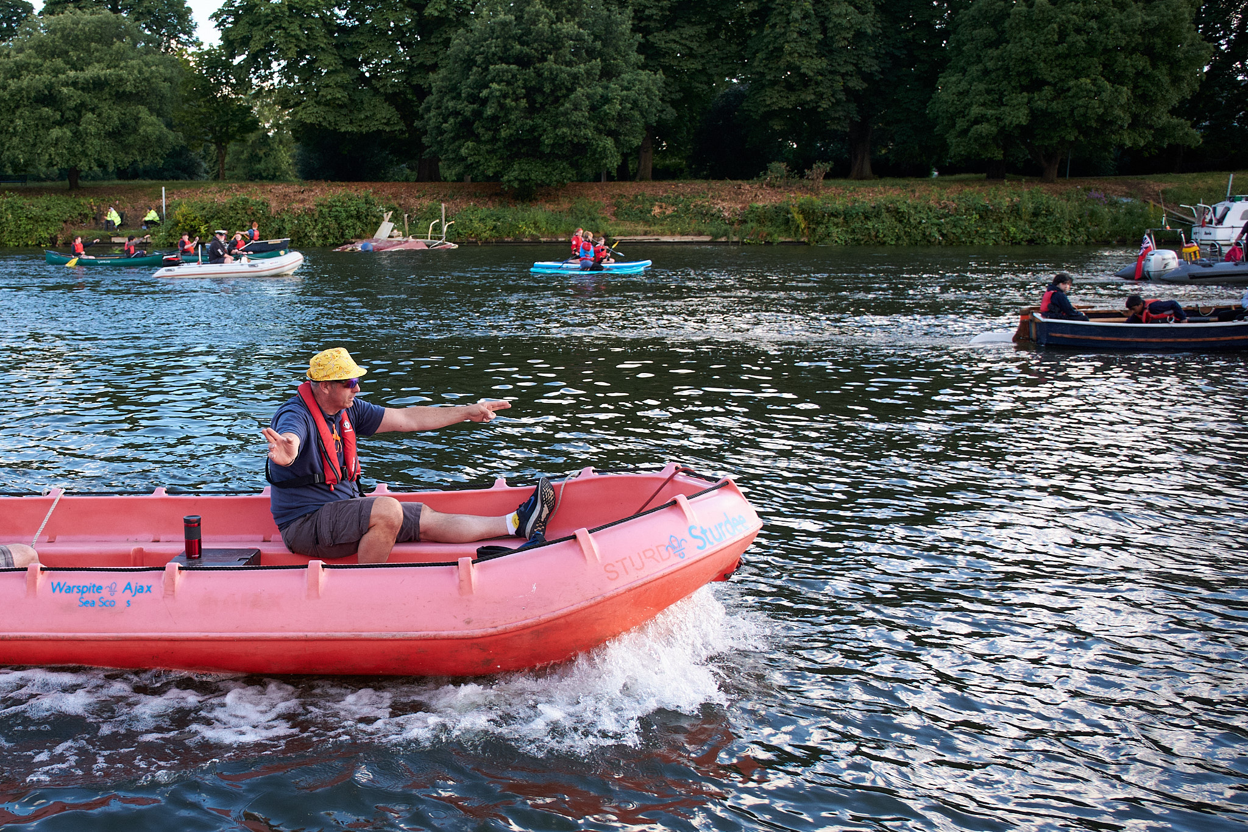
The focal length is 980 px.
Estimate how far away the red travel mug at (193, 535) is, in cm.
636.3
